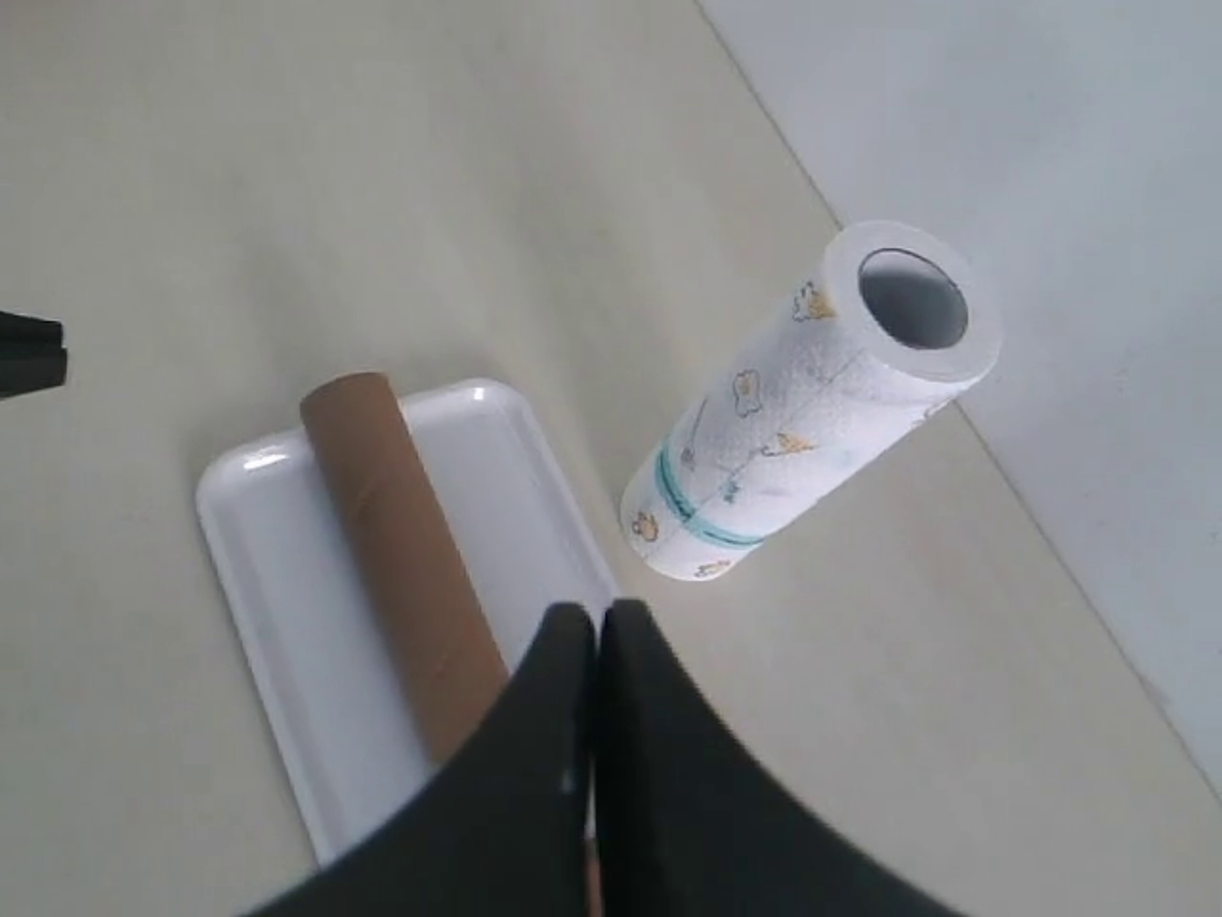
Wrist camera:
- If a robot used the roll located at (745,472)'s position as its estimate of where the cardboard tube is, which way would that estimate be off in the image, right or left?
= right
- Scanning the photo from the right edge inward, does the roll show up earlier than the cardboard tube?
= yes
- If the photo is cropped starting at the lower edge, would the roll be removed before the cardboard tube?
= no
